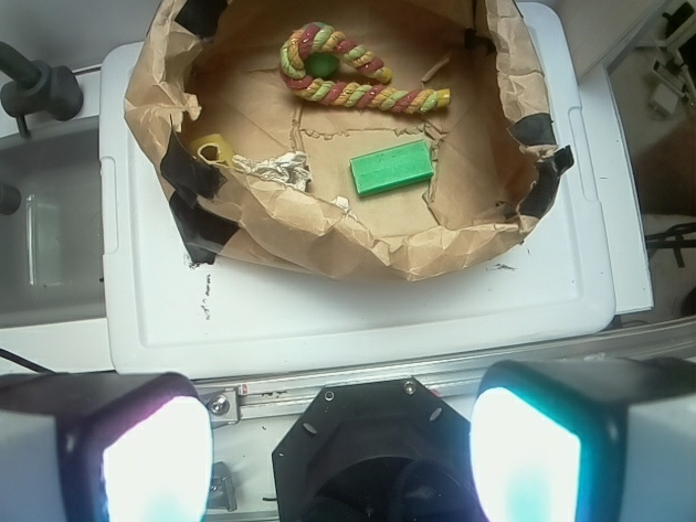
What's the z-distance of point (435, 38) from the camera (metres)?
Judging by eye, point (435, 38) is 0.312m from the camera.
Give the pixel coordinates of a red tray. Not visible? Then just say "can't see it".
can't see it
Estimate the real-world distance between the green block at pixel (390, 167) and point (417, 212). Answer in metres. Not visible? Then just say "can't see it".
The green block at pixel (390, 167) and point (417, 212) are 0.043m apart.
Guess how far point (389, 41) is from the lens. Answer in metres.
Looking through the camera, point (389, 41) is about 0.312m away.
